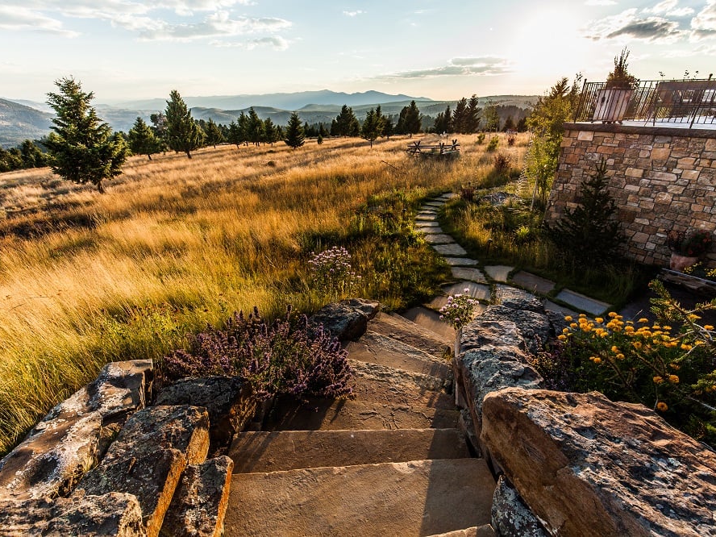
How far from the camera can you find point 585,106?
7.27 m

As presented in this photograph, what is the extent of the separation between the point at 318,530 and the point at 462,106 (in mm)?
46787

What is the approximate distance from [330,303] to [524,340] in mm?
2039

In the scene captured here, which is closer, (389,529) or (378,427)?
(389,529)

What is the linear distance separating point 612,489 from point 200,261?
18.2 feet

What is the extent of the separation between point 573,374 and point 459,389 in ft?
2.70

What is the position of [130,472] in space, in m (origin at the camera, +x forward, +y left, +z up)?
(1.44, 1.04, -0.93)

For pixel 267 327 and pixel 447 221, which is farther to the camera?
pixel 447 221

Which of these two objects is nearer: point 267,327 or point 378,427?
point 378,427

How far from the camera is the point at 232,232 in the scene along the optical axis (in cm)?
692

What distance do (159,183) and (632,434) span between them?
19524 millimetres

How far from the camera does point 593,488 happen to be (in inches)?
47.9

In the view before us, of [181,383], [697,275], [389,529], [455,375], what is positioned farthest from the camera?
[697,275]

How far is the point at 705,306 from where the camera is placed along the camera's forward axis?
248 cm

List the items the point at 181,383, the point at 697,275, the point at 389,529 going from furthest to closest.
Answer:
1. the point at 697,275
2. the point at 181,383
3. the point at 389,529

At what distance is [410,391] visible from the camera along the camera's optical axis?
9.35 feet

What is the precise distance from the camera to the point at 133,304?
3.73 m

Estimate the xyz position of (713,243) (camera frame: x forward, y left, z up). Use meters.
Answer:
(5.55, -5.79, 0.42)

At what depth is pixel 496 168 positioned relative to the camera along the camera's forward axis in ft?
44.1

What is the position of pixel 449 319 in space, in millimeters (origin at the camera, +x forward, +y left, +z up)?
(4210, -1157, -653)

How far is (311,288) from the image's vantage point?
474cm

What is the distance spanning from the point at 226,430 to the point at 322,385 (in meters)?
0.81

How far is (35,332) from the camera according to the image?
9.87ft
